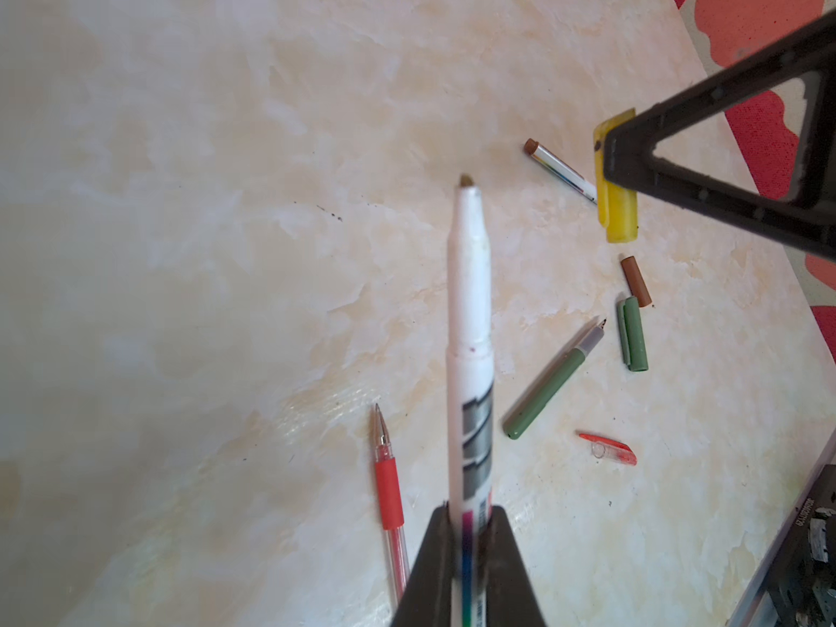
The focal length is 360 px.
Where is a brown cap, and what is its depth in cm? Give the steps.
Position in the image: (630, 268)
Endpoints: (626, 258), (645, 306)
Apparent size = sqrt((645 - 626)^2 + (306 - 258)^2) = 52 px
Real size: about 4.2 cm
Distance = focal length * real size / apparent size = 360 * 4.2 / 52 = 29.1 cm
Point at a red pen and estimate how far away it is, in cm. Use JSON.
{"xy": [389, 497], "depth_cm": 17.6}
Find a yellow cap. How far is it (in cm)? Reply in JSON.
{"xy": [616, 200], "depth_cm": 13.0}
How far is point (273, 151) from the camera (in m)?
0.198
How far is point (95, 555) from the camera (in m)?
0.130
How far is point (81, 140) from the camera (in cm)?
15.8
